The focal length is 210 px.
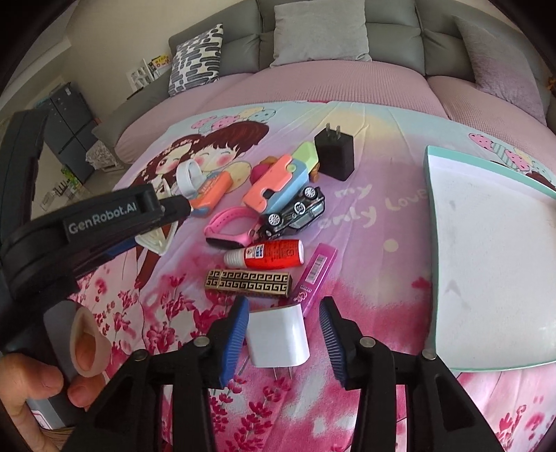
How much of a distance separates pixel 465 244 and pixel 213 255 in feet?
0.853

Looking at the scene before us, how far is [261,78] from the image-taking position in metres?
0.567

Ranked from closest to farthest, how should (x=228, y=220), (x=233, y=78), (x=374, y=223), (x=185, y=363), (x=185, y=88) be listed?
(x=185, y=363)
(x=374, y=223)
(x=228, y=220)
(x=233, y=78)
(x=185, y=88)

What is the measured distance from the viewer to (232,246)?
21.1cm

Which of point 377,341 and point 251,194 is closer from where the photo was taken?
point 377,341

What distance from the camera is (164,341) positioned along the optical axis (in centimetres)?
17.6

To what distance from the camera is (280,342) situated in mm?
117

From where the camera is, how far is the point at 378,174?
22.5 centimetres

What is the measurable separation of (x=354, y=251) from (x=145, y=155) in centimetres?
54.3

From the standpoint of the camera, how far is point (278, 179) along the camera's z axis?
7.96 inches

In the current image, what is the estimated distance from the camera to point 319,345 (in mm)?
150

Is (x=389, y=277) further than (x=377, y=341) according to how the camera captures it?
Yes

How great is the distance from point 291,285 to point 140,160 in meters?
0.514

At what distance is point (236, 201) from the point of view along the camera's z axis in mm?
258

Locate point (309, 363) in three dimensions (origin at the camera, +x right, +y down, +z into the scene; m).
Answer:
(0.021, 0.089, 0.144)

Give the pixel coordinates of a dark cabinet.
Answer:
(68,118)

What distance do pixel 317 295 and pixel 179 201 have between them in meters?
0.132

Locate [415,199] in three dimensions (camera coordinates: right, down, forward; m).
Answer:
(0.144, -0.050, 0.194)
